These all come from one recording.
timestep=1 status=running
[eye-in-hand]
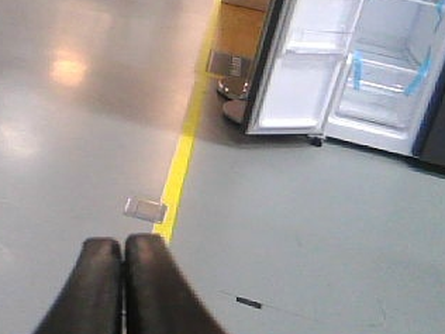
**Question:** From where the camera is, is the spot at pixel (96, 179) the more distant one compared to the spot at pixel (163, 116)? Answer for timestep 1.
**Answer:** No

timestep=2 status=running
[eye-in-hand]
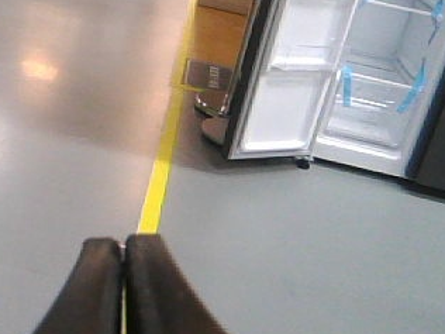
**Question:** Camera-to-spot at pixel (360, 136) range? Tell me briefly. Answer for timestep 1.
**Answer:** Close to 2.95 metres.

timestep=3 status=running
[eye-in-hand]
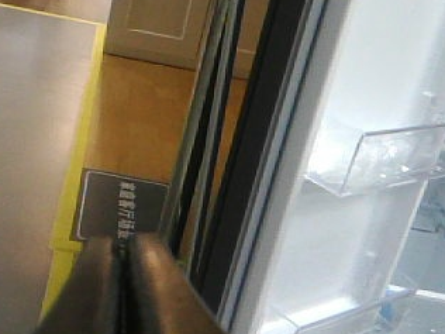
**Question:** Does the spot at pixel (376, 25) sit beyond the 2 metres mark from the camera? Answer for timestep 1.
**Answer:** Yes

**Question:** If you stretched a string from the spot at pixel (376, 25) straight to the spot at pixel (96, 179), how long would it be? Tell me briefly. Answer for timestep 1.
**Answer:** 1.65 metres

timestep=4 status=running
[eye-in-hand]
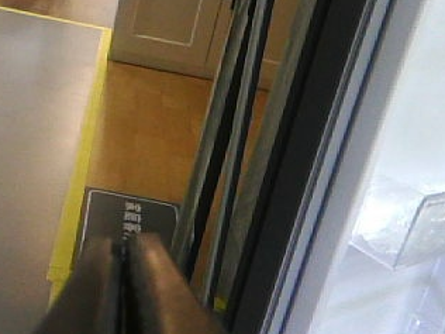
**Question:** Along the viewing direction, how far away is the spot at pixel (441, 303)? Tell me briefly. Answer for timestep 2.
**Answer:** Maybe 2.02 metres.

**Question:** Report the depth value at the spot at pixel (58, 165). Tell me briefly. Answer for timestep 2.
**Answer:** Estimated at 2.17 metres.

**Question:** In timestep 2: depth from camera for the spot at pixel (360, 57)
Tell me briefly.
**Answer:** Close to 2.98 metres.

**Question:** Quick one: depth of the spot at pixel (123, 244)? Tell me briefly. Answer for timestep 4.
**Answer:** Around 0.13 metres.

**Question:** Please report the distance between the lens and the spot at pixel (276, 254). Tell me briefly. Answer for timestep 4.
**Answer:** About 0.77 metres from the camera.

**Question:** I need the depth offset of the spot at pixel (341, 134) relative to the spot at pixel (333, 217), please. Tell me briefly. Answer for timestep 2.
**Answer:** Around 0.41 metres, I think.

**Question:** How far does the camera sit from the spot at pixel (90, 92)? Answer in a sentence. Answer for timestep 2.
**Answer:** Its depth is about 2.82 metres.

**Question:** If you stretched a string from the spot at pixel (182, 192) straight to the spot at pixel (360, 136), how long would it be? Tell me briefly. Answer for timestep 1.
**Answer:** approx 1.02 metres

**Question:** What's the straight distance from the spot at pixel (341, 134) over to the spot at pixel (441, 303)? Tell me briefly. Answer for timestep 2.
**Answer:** Close to 0.87 metres.

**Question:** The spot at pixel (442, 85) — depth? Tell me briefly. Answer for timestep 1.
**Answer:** 2.81 metres or so.

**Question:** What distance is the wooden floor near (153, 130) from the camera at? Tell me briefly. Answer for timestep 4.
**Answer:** Close to 2.75 metres.

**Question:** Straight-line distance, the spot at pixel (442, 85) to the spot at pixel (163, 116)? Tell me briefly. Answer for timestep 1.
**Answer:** Around 1.07 metres, point to point.

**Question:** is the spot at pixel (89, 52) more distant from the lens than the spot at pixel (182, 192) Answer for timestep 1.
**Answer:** Yes

